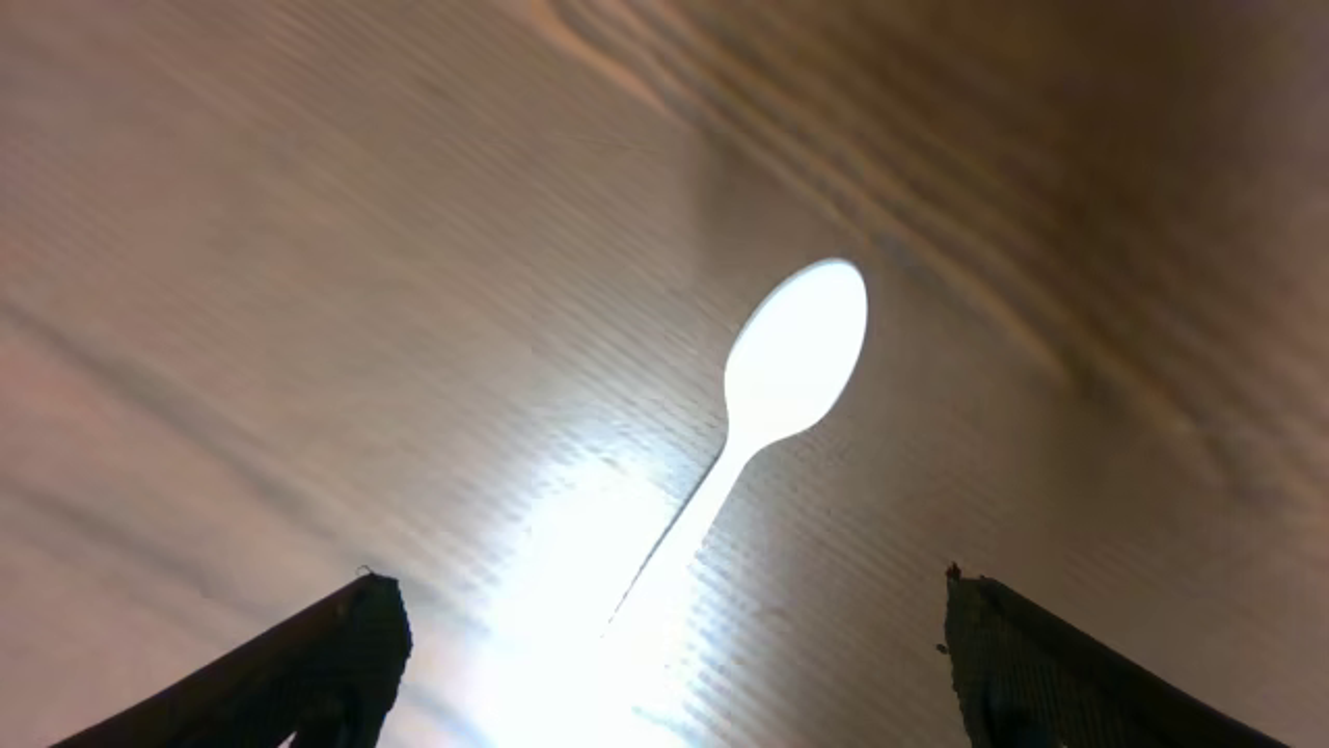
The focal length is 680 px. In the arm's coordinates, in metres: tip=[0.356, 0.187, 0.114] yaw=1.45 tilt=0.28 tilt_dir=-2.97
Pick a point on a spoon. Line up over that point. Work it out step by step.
Spoon: pixel (796, 350)
Going straight down, the gripper lands at: (699, 405)
Gap right in the image: about 0.030 m
Gap up in the image: about 0.019 m
Image right, in the arm's axes = (cos(yaw), sin(yaw)) = (cos(1.45), sin(1.45)) = (0.121, 0.993)
Image up, in the arm's axes = (-sin(yaw), cos(yaw)) = (-0.993, 0.121)
Move = gap right * image right + gap up * image up = 0.030 * (0.121, 0.993) + 0.019 * (-0.993, 0.121) = (-0.015, 0.032) m
Target = tip + move = (0.356, 0.187) + (-0.015, 0.032) = (0.341, 0.219) m
Length of the move = sqrt((-0.015)^2 + 0.032^2) = 0.035 m
Lined up to begin with (within 0.02 m)? 0.035 >= 0.02, so no
